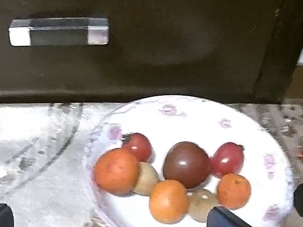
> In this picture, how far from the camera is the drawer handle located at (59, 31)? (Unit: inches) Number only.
11.8
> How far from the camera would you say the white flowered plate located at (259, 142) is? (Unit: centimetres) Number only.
30.7
